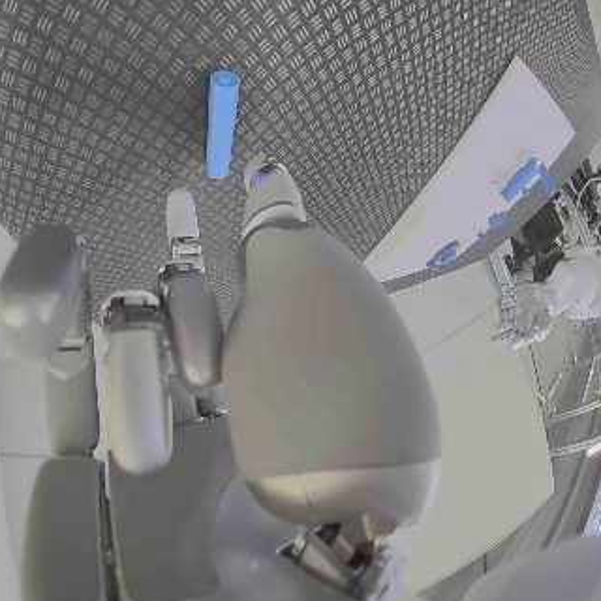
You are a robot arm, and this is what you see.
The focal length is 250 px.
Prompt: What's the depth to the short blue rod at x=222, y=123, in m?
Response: 0.107m.

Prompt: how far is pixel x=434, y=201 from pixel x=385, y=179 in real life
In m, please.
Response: 0.108m.

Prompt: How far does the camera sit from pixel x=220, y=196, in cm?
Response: 17.0cm.

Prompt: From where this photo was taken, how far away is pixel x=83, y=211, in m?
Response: 0.119m.

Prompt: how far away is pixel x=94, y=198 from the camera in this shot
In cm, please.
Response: 11.7cm.

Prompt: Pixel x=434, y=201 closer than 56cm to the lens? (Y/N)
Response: Y.

